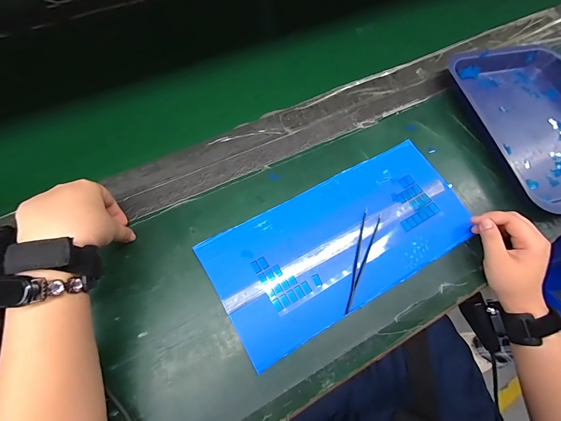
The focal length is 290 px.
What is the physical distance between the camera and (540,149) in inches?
17.48

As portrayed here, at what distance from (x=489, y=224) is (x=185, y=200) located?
1.210ft

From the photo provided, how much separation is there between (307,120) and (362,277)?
0.782ft

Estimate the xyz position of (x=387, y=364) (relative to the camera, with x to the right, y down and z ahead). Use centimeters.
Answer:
(15.5, 22.3, 42.0)

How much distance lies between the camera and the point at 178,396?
11.28 inches

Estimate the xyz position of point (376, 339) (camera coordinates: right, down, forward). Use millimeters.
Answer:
(105, 142, 318)

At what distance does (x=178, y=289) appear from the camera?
326mm

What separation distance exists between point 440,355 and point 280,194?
0.326m

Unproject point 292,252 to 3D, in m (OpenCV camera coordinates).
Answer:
(0.014, 0.050, 0.342)

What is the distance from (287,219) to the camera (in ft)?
1.178

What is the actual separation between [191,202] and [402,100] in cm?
36.4

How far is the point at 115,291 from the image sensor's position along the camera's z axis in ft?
1.066

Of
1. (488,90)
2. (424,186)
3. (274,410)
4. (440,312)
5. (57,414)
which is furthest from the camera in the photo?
(488,90)

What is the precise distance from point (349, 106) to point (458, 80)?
0.568 feet

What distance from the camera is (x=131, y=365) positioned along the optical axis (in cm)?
29.6

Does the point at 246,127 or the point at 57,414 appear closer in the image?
the point at 57,414

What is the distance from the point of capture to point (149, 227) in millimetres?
348

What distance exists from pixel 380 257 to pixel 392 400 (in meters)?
0.200

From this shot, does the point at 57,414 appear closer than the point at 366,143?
Yes

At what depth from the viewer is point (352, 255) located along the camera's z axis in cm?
34.8

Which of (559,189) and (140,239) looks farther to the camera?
(559,189)

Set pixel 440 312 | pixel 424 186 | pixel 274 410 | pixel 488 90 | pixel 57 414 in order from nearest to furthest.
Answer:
pixel 57 414, pixel 274 410, pixel 440 312, pixel 424 186, pixel 488 90

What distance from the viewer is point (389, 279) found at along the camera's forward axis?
1.119 ft
